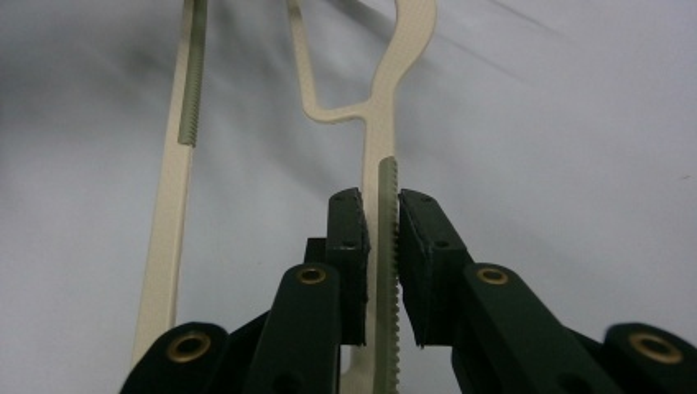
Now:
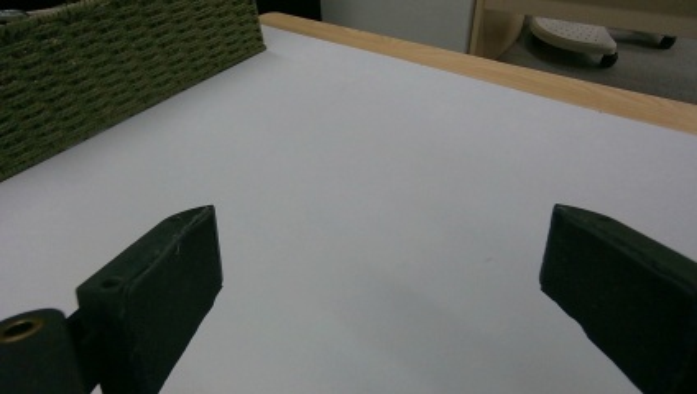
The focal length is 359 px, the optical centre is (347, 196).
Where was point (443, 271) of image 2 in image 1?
[623, 193]
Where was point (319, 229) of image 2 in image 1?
[441, 120]
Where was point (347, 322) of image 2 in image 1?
[505, 258]
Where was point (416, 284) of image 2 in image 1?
[589, 210]
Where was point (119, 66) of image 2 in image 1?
out of view
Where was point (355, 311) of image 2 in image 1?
[513, 243]
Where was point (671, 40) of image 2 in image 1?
out of view
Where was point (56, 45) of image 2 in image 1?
out of view
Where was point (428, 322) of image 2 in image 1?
[612, 263]
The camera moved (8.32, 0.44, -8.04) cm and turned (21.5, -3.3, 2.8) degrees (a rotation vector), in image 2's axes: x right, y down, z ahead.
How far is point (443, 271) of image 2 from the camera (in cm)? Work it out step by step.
In image 1: (623, 193)
Lens distortion: small
Without the rotation = (623, 193) rotated by (-21.5, 3.3, -2.8) degrees = (680, 321)
Parallax in x = 680 - 443 = 237 px
Pixels from centre = 680 - 347 = 333 px
Depth = (focal length * move right - pixels from centre * move ahead) / parallax = (359 * 8.32 - 333 * (-8.04)) / 237 = (2986.88 - (-2677.32)) / 237 = 5664.2 / 237 = 23.9 cm
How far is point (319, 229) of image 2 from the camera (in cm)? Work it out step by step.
In image 1: (441, 120)
Lens distortion: small
Without the rotation = (441, 120) rotated by (-21.5, 3.3, -2.8) degrees = (462, 251)
Parallax in x = 462 - 319 = 143 px
Pixels from centre = 462 - 347 = 115 px
Depth = (focal length * move right - pixels from centre * move ahead) / parallax = (359 * 8.32 - 115 * (-8.04)) / 143 = (2986.88 - (-924.6)) / 143 = 3911.48 / 143 = 27.4 cm
